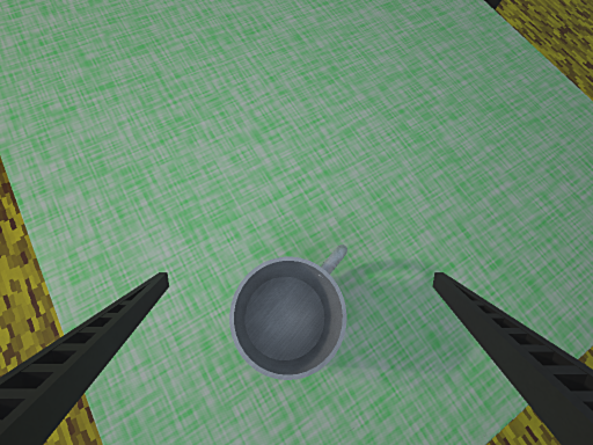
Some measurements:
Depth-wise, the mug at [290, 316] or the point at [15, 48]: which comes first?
I'd say the mug at [290, 316].

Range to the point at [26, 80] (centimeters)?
Its depth is about 35.1 centimeters.

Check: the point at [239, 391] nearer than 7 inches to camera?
nope

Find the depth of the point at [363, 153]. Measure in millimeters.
That's 351 millimeters.

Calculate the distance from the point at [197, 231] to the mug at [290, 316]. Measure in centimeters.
~13.0 centimeters

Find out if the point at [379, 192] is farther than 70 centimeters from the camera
nope

